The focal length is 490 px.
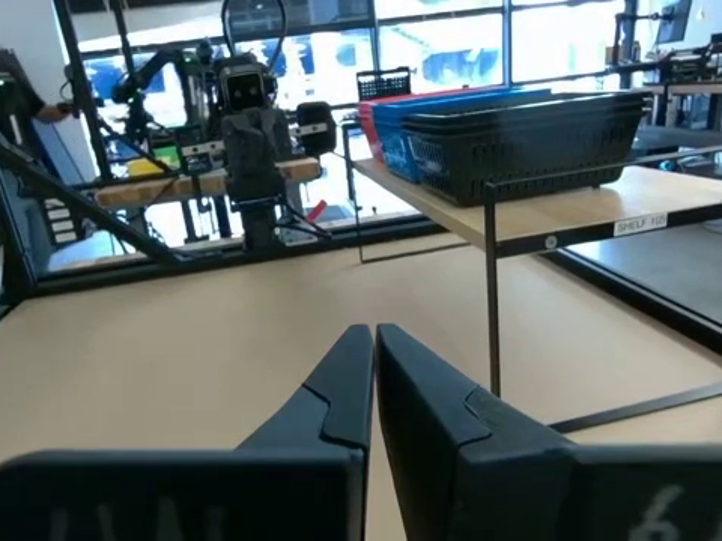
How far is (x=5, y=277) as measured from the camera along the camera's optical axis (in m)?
0.690

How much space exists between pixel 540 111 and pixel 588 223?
100 millimetres

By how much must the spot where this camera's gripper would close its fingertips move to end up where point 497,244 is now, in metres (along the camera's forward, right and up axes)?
(0.173, 0.071, 0.034)

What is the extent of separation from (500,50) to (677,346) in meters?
3.182

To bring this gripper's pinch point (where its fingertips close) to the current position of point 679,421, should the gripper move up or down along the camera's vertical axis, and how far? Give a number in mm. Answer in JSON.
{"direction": "down", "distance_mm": 83}

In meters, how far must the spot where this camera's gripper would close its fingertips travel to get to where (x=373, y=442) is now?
0.258

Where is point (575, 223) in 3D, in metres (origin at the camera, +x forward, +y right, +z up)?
(0.298, 0.127, 0.028)

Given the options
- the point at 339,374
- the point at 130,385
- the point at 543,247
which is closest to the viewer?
the point at 339,374

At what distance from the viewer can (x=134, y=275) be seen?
0.715 m

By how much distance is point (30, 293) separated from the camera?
0.700m

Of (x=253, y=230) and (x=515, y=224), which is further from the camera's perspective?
(x=253, y=230)

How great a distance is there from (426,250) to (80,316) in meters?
0.475

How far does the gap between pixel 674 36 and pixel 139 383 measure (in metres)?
3.864

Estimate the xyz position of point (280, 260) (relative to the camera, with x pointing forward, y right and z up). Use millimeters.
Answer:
(744, -122, 15)

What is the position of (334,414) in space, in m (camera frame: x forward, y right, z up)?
(0.067, -0.004, -0.019)

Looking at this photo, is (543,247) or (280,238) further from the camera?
(280,238)

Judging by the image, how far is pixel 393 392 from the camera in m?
0.087

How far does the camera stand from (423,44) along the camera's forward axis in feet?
10.038

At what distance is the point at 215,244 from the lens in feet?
2.535

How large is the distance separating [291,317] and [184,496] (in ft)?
1.708

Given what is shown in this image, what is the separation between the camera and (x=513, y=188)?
0.345m

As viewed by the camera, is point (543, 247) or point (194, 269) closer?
point (543, 247)

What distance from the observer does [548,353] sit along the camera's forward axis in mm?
433

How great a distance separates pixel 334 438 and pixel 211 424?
0.353m

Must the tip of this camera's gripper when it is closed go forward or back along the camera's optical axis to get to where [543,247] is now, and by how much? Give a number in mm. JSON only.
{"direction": "forward", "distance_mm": 181}

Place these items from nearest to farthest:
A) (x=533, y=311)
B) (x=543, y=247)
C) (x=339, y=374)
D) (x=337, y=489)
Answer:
(x=337, y=489) → (x=339, y=374) → (x=543, y=247) → (x=533, y=311)

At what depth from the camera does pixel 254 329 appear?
0.530 meters
